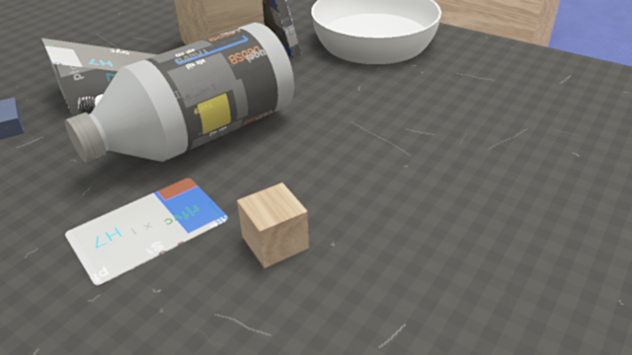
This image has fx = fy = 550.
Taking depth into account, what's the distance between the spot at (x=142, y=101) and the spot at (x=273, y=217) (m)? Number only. 0.12
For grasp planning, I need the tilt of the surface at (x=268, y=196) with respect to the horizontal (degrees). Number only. 0
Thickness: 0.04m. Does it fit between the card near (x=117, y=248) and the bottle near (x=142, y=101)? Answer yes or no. No
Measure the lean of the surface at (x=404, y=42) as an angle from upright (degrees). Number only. 8
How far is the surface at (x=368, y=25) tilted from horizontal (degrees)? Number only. 0
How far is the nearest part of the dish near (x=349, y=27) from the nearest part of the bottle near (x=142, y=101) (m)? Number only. 0.09
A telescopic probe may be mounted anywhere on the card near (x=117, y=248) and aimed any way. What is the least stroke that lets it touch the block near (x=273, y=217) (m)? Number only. 0.02
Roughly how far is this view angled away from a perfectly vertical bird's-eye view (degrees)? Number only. 51
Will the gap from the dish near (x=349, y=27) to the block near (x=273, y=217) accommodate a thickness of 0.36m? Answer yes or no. No
